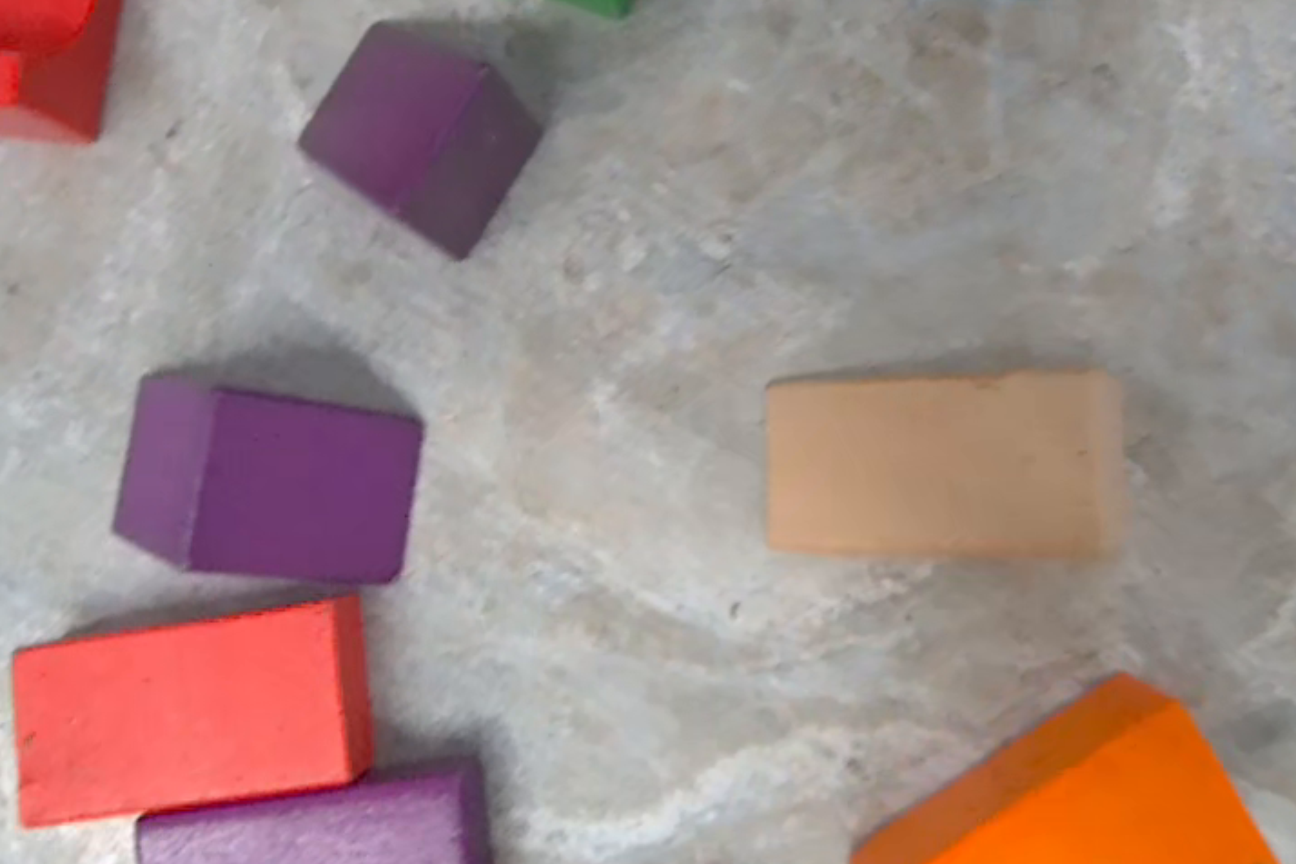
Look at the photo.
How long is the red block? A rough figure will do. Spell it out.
six centimetres

